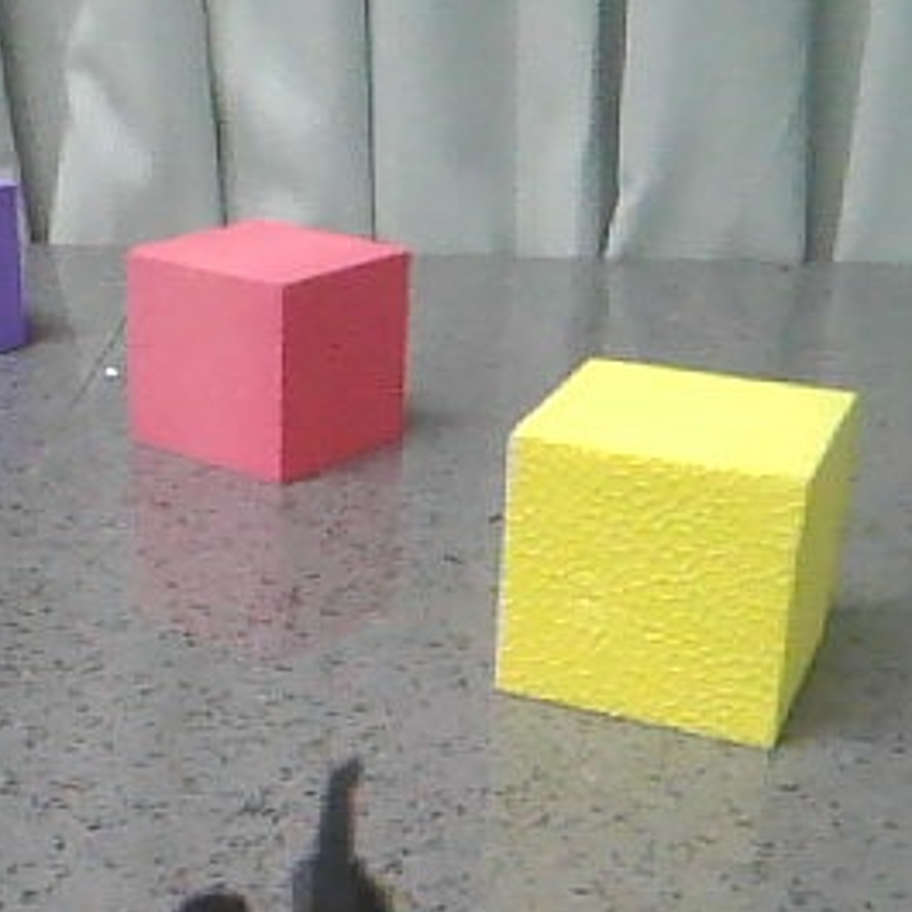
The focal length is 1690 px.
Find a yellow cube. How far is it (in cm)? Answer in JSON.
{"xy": [679, 545], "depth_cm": 33.7}
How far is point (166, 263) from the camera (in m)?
0.490
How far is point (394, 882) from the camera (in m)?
0.300
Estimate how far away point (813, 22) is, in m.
0.714
